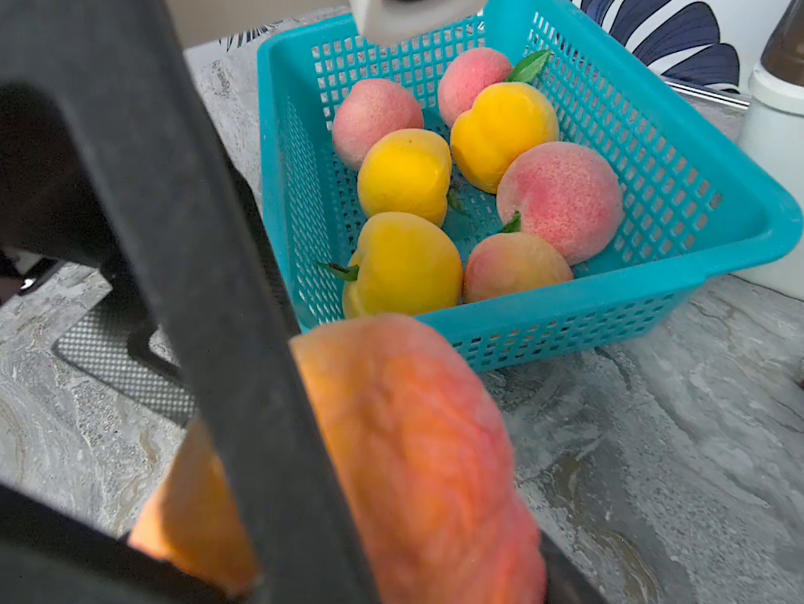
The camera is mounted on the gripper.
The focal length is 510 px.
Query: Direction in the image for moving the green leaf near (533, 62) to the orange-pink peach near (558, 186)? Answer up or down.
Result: Down.
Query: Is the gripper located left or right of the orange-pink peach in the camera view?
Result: Left.
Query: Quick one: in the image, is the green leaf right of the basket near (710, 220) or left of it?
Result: Left.
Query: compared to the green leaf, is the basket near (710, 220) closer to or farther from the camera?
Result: Closer.
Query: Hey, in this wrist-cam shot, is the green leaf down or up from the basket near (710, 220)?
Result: Up.
